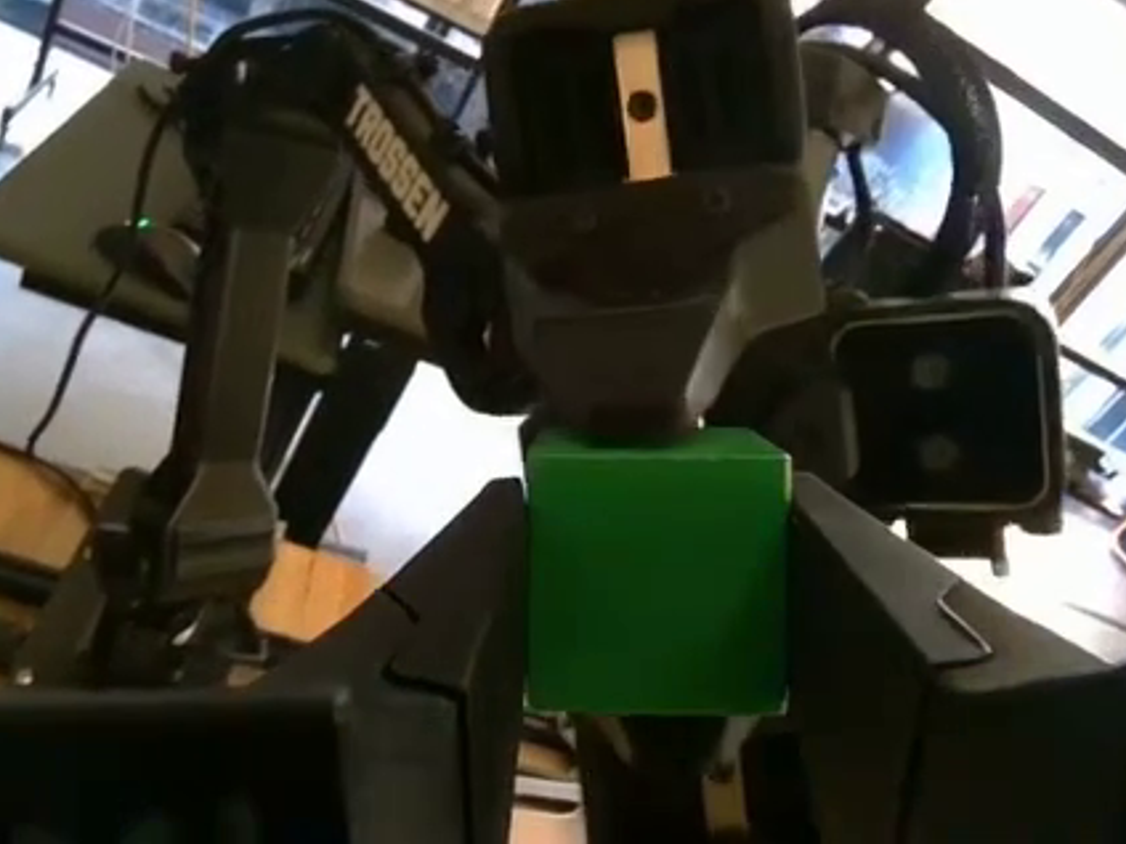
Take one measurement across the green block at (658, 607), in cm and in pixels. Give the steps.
Real size ≈ 2.9 cm
Opposite edges: (658, 449), (658, 712)
Size in pixels = 712 - 449 = 263 px
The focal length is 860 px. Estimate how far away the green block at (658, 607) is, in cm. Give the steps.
Depth = focal length × real size / size in pixels = 860 × 2.9 / 263 = 9.5 cm
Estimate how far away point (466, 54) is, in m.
2.86
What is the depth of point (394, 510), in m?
2.18
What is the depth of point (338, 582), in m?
0.73
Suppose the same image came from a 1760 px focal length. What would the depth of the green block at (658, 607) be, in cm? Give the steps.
Depth = focal length × real size / size in pixels = 1760 × 2.9 / 263 = 19.4 cm
